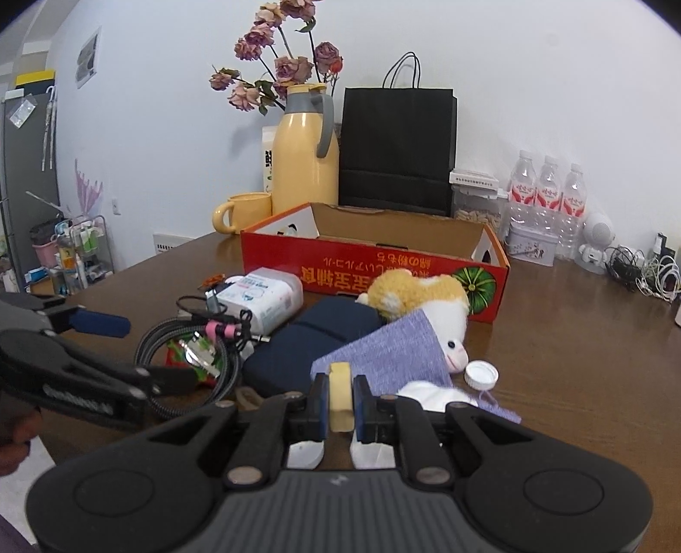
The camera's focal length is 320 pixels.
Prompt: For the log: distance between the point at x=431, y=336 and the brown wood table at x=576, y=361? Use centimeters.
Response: Close to 19.6 centimeters.

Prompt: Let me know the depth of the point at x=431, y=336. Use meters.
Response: 0.237 meters or so.

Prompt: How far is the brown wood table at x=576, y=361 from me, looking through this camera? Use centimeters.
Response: I'd say 27.1 centimeters.

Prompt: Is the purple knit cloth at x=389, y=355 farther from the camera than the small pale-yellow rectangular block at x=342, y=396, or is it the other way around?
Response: The purple knit cloth is the more distant one.

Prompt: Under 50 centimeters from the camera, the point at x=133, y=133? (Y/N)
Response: N.

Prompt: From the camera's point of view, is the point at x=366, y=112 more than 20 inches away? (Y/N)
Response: Y.

